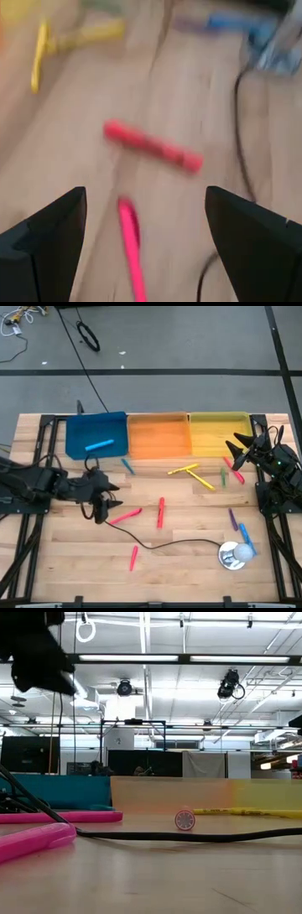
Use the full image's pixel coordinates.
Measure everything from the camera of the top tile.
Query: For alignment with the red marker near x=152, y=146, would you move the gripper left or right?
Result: Right.
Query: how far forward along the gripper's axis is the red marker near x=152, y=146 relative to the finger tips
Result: 8.0 in.
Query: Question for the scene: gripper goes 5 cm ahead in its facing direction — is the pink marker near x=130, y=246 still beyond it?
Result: Yes.
